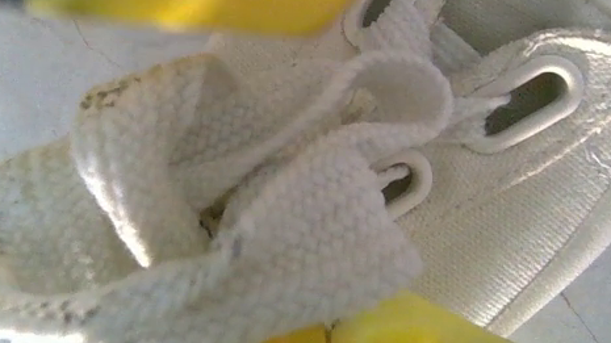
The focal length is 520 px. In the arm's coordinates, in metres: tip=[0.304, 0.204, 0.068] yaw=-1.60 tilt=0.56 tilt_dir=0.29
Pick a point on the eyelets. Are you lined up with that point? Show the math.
Eyelets: pixel (531, 101)
Spot straight below the gripper: (365, 240)
Offset right in the image ≈ 0.037 m
Offset up in the image ≈ 0.035 m
Image right, in the arm's axes = (cos(yaw), sin(yaw)) = (cos(-1.60), sin(-1.60)) = (-0.029, -1.000)
Image up, in the arm's axes = (-sin(yaw), cos(yaw)) = (1.000, -0.029)
Move = offset right * image right + offset up * image up = 0.037 * (-0.029, -1.000) + 0.035 * (1.000, -0.029) = (0.034, -0.038) m
Target = tip + move = (0.304, 0.204) + (0.034, -0.038) = (0.338, 0.166) m
Distance to move = sqrt(0.034^2 + (-0.038)^2) = 0.051 m
Lined up (within 0.02 m)? 0.051 >= 0.02, so no
